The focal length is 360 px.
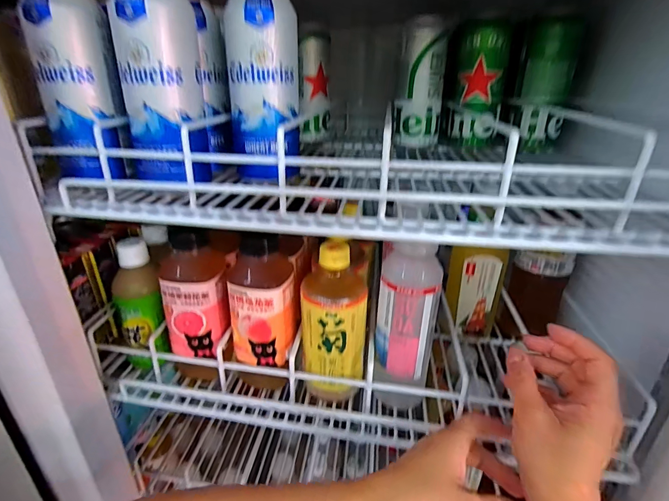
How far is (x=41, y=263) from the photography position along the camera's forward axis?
0.293 meters

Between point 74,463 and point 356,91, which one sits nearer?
point 74,463

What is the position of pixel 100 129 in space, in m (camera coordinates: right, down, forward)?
(-0.199, -0.103, 0.293)

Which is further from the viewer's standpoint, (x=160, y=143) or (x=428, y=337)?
(x=428, y=337)

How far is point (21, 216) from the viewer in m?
0.264

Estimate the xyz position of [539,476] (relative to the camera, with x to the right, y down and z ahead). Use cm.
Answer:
(14.3, 15.8, 26.9)

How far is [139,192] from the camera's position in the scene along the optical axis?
322 millimetres

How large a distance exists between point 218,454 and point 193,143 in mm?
521

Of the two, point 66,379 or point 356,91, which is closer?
point 66,379

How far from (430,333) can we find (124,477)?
1.299 feet

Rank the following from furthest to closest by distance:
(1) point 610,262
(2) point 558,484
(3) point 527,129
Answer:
(3) point 527,129, (1) point 610,262, (2) point 558,484

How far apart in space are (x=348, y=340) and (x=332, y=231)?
14.4cm

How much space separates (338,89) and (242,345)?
519mm

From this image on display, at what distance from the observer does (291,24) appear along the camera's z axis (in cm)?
31.3

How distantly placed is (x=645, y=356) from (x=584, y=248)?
0.218 metres

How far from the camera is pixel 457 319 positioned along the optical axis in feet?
1.618

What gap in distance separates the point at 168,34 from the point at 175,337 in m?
0.294

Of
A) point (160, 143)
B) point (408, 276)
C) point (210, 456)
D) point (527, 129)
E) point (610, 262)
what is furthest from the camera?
point (210, 456)

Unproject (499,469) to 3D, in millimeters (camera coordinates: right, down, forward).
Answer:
(139, 184, 323)

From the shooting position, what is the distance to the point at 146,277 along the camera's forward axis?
39.7 cm

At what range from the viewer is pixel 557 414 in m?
0.282

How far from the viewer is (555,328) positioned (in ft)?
1.028

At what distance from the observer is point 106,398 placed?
1.285ft
